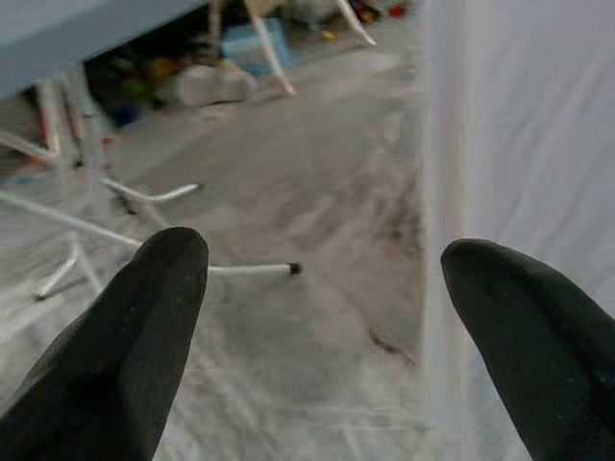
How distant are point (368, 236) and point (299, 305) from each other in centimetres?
27.0

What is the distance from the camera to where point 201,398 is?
88.0 cm

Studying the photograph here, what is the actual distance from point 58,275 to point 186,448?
24.95 inches

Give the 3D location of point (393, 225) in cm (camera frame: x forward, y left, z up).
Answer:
(108.0, -22.5, 1.7)

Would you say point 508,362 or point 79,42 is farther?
point 79,42

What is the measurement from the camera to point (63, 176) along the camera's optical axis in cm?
91.5

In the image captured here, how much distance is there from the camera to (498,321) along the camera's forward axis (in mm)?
79

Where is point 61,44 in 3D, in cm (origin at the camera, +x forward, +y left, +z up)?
(40.1, 25.7, 19.2)

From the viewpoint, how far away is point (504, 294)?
0.251ft

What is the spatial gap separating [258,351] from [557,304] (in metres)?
0.911

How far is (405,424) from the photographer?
763 mm

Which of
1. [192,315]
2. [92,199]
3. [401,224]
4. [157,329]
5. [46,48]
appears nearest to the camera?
[157,329]

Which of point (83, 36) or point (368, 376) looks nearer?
point (83, 36)

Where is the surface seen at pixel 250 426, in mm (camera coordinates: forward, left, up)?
(824, 129, -411)

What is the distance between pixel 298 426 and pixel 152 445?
82.1cm

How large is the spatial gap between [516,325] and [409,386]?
808 mm

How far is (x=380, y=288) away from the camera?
95.7cm

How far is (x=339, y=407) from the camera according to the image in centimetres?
81.0

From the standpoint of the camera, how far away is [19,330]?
1.091 m

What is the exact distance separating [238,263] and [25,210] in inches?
21.61

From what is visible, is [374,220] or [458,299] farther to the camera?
[374,220]

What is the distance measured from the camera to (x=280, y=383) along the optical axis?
0.865 m

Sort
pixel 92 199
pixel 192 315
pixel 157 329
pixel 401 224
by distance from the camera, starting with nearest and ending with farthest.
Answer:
pixel 157 329, pixel 192 315, pixel 92 199, pixel 401 224
